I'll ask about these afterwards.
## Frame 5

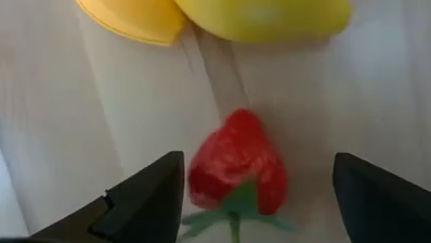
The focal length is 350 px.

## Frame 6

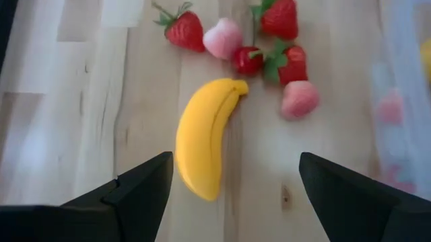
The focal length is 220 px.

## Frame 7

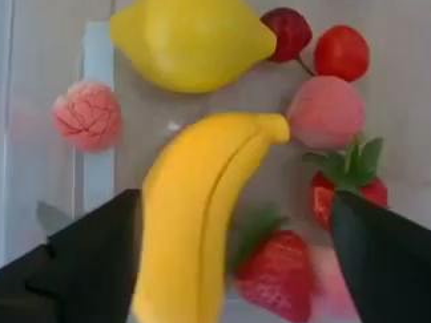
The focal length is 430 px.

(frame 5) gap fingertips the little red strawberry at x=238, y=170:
0.7 cm
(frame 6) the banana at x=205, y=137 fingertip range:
5.0 cm
